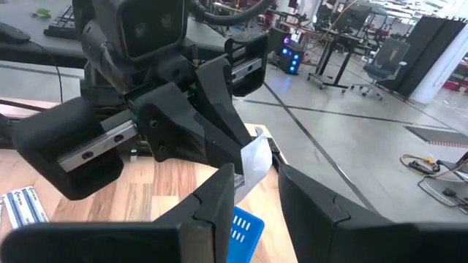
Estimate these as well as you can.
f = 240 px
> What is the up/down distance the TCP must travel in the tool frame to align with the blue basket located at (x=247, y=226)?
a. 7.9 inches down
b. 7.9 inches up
a
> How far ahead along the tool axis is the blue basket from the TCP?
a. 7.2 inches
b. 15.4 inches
a
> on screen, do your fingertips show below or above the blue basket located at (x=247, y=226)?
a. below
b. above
b
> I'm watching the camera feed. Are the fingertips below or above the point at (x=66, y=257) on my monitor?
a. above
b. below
a
